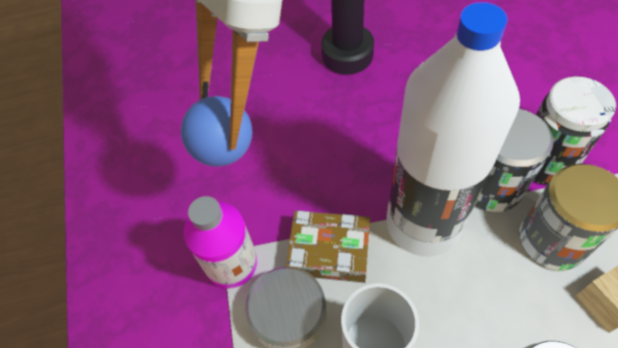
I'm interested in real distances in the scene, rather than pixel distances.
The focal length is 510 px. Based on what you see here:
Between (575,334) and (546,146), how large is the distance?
0.196 metres

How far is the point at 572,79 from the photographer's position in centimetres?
55.0

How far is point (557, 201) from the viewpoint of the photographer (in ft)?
1.612

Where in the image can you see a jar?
(574, 122)

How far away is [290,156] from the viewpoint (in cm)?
67.2

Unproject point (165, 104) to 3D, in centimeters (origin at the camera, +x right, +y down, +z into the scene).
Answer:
(-20.8, -10.1, 73.2)

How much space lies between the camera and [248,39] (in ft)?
1.231

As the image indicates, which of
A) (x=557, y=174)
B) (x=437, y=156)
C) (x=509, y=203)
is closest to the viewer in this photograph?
(x=437, y=156)

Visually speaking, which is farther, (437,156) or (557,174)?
(557,174)

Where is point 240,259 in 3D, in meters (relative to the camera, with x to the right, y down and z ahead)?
(-0.072, 0.090, 0.533)

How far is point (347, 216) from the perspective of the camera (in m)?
0.586

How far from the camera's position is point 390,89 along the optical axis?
0.720 metres

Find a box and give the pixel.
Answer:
[330, 245]

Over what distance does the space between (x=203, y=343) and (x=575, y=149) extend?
453mm

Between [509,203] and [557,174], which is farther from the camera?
[509,203]

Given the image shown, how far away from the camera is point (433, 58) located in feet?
1.274

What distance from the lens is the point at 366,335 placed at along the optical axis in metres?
0.540

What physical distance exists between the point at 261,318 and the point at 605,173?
36.9 cm

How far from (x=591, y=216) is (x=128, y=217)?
1.693 feet
